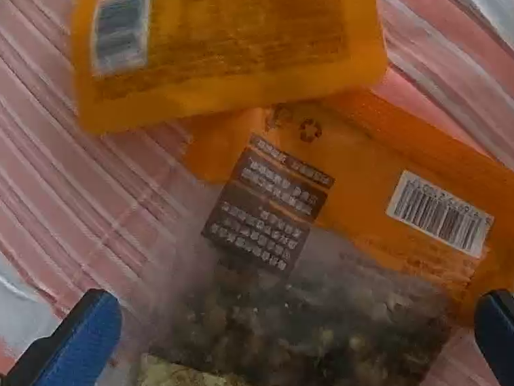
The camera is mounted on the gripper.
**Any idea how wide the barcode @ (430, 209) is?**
0.6 in.

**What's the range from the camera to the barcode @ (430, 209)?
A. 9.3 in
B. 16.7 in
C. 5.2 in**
C

